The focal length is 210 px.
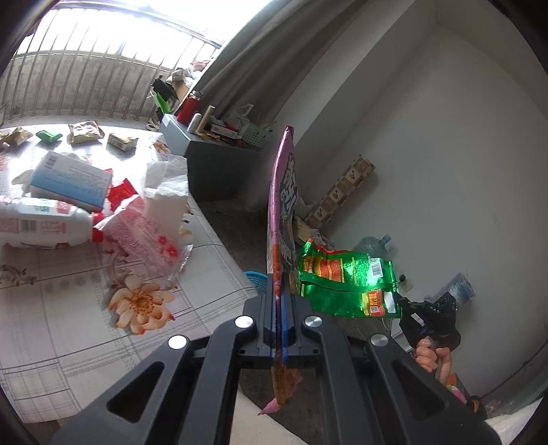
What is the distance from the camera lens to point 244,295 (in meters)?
0.32

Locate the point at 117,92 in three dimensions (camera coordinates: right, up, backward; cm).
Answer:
(-144.0, 126.4, -121.1)

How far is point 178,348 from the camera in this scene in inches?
2.42

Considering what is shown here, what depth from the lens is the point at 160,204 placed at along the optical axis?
0.930 ft

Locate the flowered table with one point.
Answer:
(86, 308)

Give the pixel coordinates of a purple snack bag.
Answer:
[283,192]

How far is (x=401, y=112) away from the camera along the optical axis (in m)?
1.33

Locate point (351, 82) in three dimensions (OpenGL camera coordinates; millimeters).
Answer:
(509, 972, -1068)

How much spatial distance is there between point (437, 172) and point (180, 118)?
1.86 m

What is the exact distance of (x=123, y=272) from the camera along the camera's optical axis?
223 millimetres

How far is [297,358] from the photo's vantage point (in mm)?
67

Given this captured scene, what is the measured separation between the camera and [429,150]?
1.28 meters

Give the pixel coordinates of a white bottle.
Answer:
(38, 226)

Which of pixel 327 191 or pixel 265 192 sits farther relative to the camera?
pixel 327 191

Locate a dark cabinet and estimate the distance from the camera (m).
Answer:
(219, 171), 1.164 m

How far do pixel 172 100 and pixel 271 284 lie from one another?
67.81 inches

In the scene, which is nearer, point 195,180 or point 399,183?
point 195,180

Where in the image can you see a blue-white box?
(70, 180)

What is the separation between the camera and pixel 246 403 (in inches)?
8.40

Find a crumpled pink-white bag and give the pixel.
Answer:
(147,226)

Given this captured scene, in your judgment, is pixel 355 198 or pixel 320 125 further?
pixel 355 198

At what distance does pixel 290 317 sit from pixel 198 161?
104.9 centimetres

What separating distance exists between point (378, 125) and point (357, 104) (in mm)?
314
